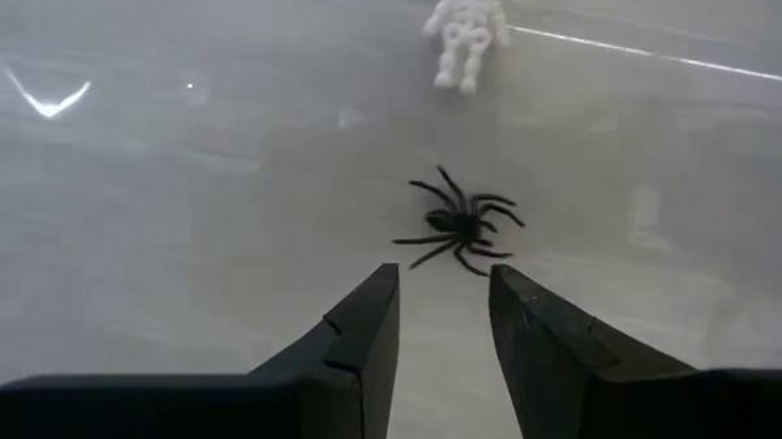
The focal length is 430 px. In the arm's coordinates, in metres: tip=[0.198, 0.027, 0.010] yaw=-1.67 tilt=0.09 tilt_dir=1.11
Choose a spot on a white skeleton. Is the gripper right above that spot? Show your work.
White skeleton: at (467, 17)
Spot straight below the gripper: (456, 257)
Gap right in the image ≈ 0.000 m
Gap up in the image ≈ 0.066 m
Image right, in the arm's axes = (cos(yaw), sin(yaw)) = (cos(-1.67), sin(-1.67)) = (-0.099, -0.995)
Image up, in the arm's axes = (-sin(yaw), cos(yaw)) = (0.995, -0.099)
Move = gap right * image right + gap up * image up = 0.000 * (-0.099, -0.995) + 0.066 * (0.995, -0.099) = (0.066, -0.007) m
New position = tip + move = (0.198, 0.027) + (0.066, -0.007) = (0.264, 0.020) m
Distance to move = sqrt(0.066^2 + (-0.007)^2) = 0.066 m
Lined up (within 0.02 m)? 0.066 >= 0.02, so no
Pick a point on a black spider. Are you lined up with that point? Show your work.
Black spider: at (459, 220)
Spot straight below the gripper: (456, 257)
Gap right in the image ≈ 0.000 m
Gap up in the image ≈ 0.012 m
Image right, in the arm's axes = (cos(yaw), sin(yaw)) = (cos(-1.67), sin(-1.67)) = (-0.099, -0.995)
Image up, in the arm's axes = (-sin(yaw), cos(yaw)) = (0.995, -0.099)
Move = gap right * image right + gap up * image up = 0.000 * (-0.099, -0.995) + 0.012 * (0.995, -0.099) = (0.012, -0.001) m
New position = tip + move = (0.198, 0.027) + (0.012, -0.001) = (0.210, 0.026) m
Distance to move = sqrt(0.012^2 + (-0.001)^2) = 0.012 m
Lined up (within 0.02 m)? 0.012 < 0.02, so yes
